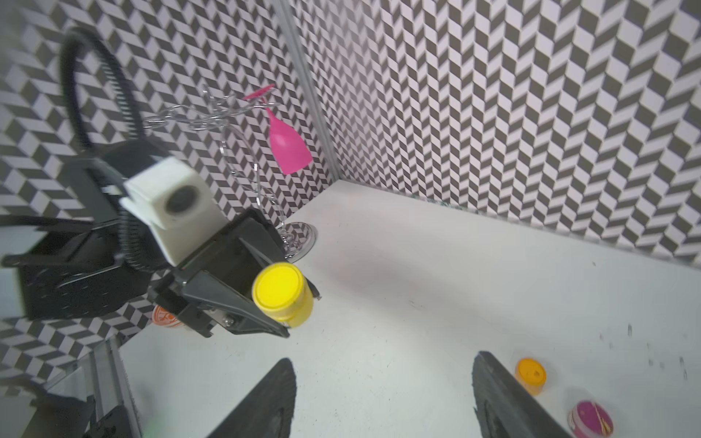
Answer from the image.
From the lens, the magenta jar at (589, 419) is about 0.277 m away.
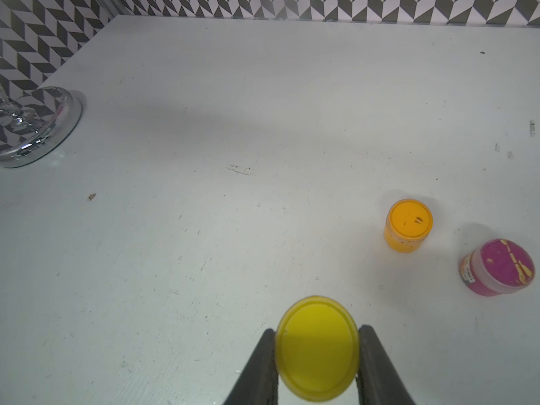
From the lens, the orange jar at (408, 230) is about 0.167 m away.
